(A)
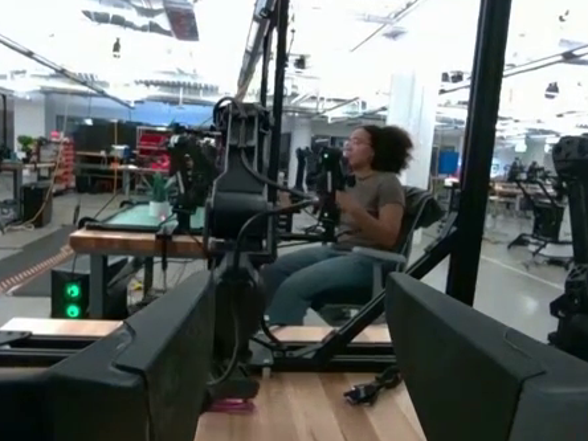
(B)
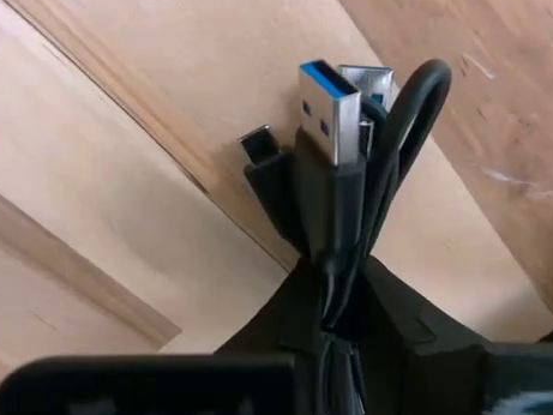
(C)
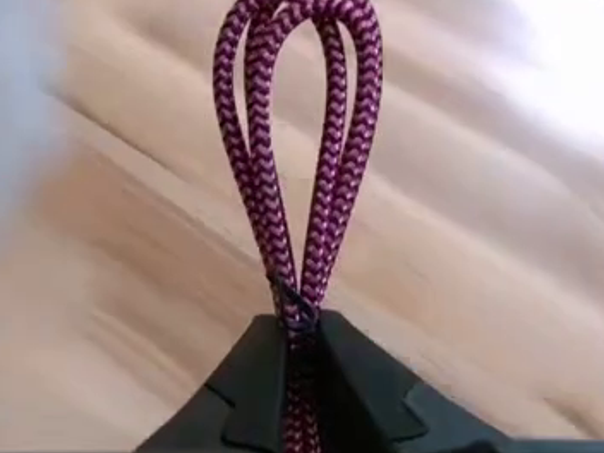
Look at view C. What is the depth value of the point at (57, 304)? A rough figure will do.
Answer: ~0.2 metres
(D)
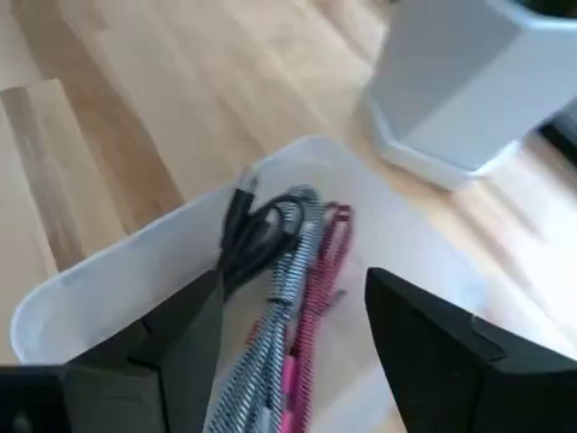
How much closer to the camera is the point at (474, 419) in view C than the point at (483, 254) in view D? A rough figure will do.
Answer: 0.2 metres
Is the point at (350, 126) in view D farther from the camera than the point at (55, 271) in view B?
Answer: Yes
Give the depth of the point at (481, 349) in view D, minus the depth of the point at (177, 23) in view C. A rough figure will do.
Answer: -0.2 metres
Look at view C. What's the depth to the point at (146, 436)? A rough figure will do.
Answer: ~0.2 metres
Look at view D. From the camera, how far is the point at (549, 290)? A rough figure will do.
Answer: ~0.3 metres
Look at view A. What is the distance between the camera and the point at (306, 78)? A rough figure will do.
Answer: ~5.0 metres
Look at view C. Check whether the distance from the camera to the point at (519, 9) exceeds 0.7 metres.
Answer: No
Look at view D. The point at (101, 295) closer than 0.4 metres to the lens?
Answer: Yes
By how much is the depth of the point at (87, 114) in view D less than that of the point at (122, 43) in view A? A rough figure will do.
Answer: 4.6 metres
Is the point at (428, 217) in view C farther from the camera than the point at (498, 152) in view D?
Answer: No
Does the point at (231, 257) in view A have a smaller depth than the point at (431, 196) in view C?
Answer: No
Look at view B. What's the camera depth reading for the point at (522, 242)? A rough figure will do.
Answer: ~0.1 metres
